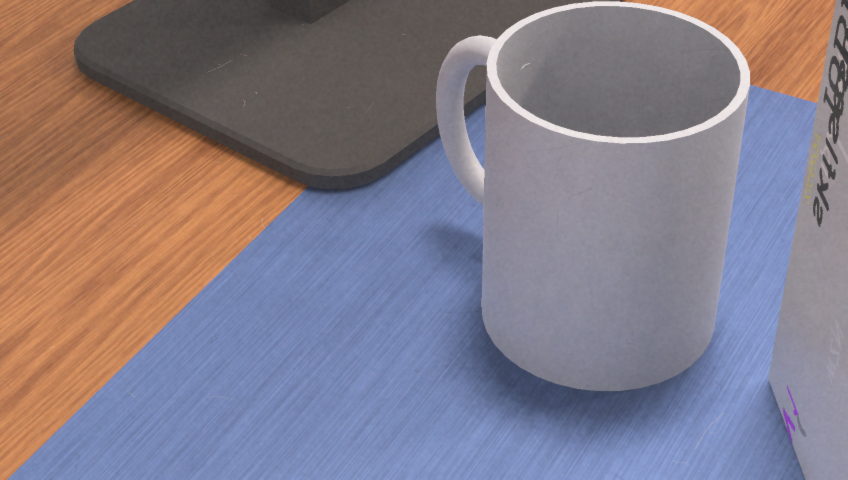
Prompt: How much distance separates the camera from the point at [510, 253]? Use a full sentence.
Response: The camera sees the point at [510, 253] at a depth of 509 mm.

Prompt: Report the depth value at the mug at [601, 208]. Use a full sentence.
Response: Measured from the camera, the mug at [601, 208] is 477 mm away.

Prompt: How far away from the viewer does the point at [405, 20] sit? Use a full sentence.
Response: The estimated depth of the point at [405, 20] from the camera is 694 mm.

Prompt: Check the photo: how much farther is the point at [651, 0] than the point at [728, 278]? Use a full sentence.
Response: Compared with the point at [728, 278], the point at [651, 0] is farther from the lens by 157 mm.

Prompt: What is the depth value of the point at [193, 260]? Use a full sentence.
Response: The distance from the camera to the point at [193, 260] is 581 mm.

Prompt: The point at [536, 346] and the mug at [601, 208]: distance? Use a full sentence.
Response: A string stretched from the point at [536, 346] to the mug at [601, 208] would measure 66 mm.

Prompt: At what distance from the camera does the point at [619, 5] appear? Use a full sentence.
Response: The z-distance from the camera to the point at [619, 5] is 523 mm.

